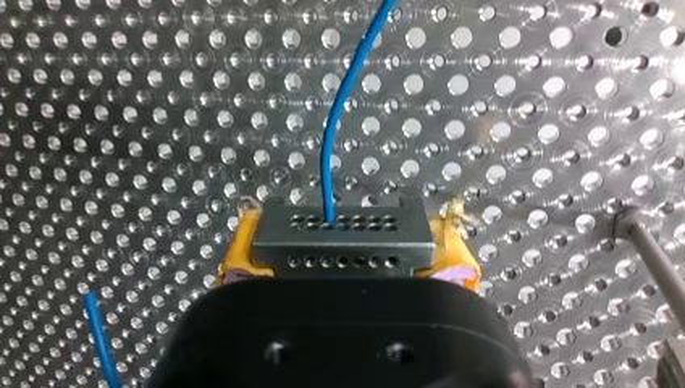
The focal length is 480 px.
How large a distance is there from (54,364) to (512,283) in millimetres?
339

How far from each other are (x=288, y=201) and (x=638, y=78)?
0.170 metres

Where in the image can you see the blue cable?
(340, 104)

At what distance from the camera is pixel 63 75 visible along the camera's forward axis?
280 millimetres

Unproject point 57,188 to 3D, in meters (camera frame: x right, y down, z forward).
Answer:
(-0.180, -0.007, 0.309)

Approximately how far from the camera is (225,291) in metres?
0.092

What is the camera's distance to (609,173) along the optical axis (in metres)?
0.211

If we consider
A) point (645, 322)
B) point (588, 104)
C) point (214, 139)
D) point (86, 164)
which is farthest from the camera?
point (86, 164)

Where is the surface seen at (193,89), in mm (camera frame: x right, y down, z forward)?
(-79, -58, 257)

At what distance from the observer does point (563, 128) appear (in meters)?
0.210

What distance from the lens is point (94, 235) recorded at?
0.313 m

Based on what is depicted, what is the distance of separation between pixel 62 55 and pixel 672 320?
1.125 ft

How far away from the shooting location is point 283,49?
23.6 cm

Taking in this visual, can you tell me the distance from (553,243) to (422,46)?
0.360 feet

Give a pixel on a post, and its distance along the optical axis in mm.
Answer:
[647,243], 194 mm

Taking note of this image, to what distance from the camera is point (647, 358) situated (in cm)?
23.1

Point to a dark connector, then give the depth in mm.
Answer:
[340,235], 142 mm

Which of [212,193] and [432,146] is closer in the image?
[432,146]

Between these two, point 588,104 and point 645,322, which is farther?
point 645,322

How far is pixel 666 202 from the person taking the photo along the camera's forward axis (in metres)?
0.208
